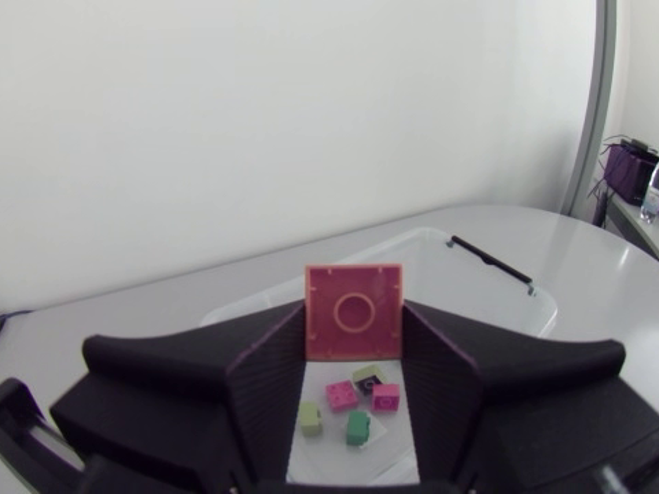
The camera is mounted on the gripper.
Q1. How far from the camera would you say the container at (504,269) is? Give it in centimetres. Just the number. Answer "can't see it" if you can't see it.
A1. 28

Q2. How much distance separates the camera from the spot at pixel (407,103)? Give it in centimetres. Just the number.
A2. 59

